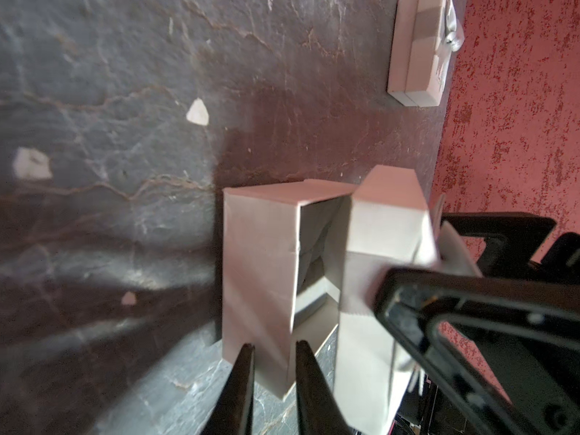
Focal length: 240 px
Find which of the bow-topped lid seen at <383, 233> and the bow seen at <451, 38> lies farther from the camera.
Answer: bow
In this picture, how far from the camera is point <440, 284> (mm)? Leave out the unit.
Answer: 64
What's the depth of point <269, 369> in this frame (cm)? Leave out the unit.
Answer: 9.8
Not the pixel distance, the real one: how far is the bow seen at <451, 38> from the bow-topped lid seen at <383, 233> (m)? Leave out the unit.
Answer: 0.249
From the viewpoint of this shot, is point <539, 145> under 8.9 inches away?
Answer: No
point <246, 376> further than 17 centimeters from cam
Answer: No
